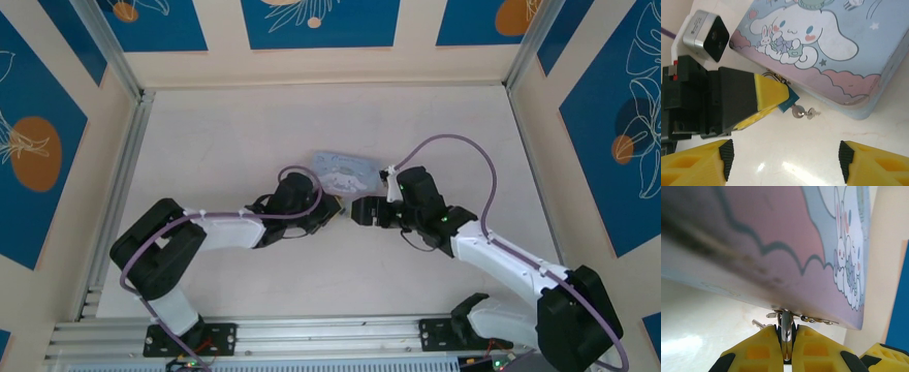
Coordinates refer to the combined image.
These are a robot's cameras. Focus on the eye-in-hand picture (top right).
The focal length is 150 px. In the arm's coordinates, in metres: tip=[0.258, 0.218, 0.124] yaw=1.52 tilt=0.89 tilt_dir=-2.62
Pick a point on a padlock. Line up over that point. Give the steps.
Padlock: pixel (790, 101)
Where the gripper would land: (837, 139)
Error right in the picture: about -0.029 m
Error up in the picture: about 0.040 m
Picture right, in the arm's axes = (cos(yaw), sin(yaw)) = (cos(1.52), sin(1.52)) = (0.051, 0.999)
Picture up, in the arm's axes = (-sin(yaw), cos(yaw)) = (-0.999, 0.051)
Move = error right * picture right + error up * picture up = -0.029 * (0.051, 0.999) + 0.040 * (-0.999, 0.051) = (-0.041, -0.027) m
Target = tip + move = (0.258, 0.218) + (-0.041, -0.027) = (0.217, 0.191) m
Distance to move = sqrt((-0.041)^2 + (-0.027)^2) = 0.049 m
Lined up already (within 0.02 m)? 0.049 >= 0.02, so no
